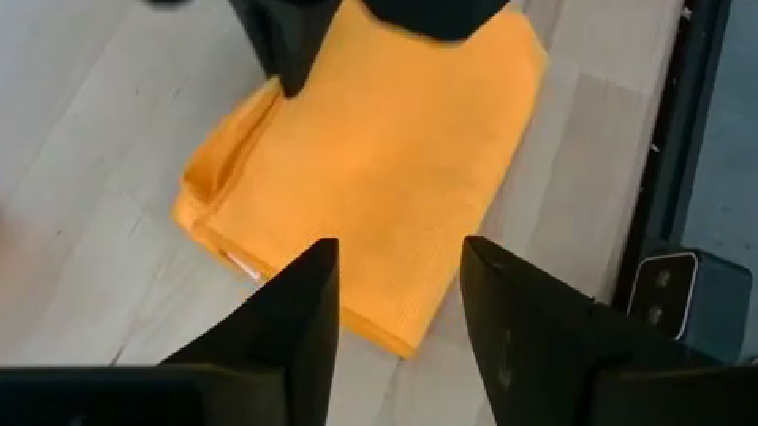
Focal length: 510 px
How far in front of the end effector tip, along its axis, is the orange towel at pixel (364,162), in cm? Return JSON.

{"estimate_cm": 17.7}

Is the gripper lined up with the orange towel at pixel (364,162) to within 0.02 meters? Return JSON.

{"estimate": false}

